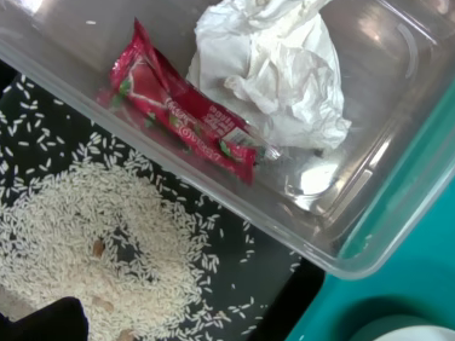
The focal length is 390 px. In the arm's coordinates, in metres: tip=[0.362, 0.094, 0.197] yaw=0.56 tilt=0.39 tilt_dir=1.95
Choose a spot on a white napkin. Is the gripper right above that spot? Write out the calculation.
White napkin: pixel (265, 64)
Where the gripper would land: (259, 233)
Error right in the image ~ 0.005 m
Error up in the image ~ 0.097 m
Image right, in the arm's axes = (cos(yaw), sin(yaw)) = (cos(0.56), sin(0.56)) = (0.847, 0.531)
Image up, in the arm's axes = (-sin(yaw), cos(yaw)) = (-0.531, 0.847)
Move = error right * image right + error up * image up = 0.005 * (0.847, 0.531) + 0.097 * (-0.531, 0.847) = (-0.047, 0.085) m
New position = tip + move = (0.362, 0.094) + (-0.047, 0.085) = (0.315, 0.179) m
Distance to move = sqrt((-0.047)**2 + 0.085**2) = 0.097 m
Lined up (within 0.02 m)? 0.097 >= 0.02, so no
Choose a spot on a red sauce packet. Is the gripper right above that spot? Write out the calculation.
Red sauce packet: pixel (147, 81)
Where the gripper would land: (259, 233)
Error right in the image ~ -0.072 m
Error up in the image ~ 0.086 m
Image right, in the arm's axes = (cos(yaw), sin(yaw)) = (cos(0.56), sin(0.56)) = (0.847, 0.531)
Image up, in the arm's axes = (-sin(yaw), cos(yaw)) = (-0.531, 0.847)
Move = error right * image right + error up * image up = -0.072 * (0.847, 0.531) + 0.086 * (-0.531, 0.847) = (-0.107, 0.035) m
New position = tip + move = (0.362, 0.094) + (-0.107, 0.035) = (0.255, 0.129) m
Distance to move = sqrt((-0.107)**2 + 0.035**2) = 0.113 m
Lined up (within 0.02 m)? 0.113 >= 0.02, so no
